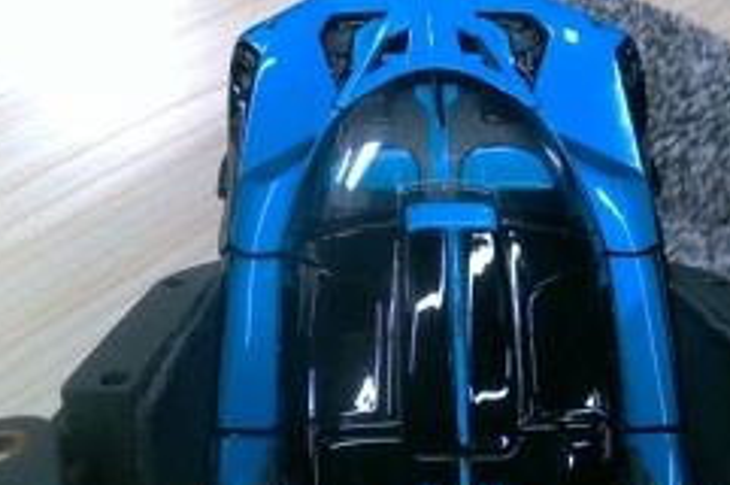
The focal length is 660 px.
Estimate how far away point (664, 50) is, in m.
0.134
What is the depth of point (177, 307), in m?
0.080
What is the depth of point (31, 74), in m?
0.243
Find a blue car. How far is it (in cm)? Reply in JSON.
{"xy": [449, 480], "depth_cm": 7.3}
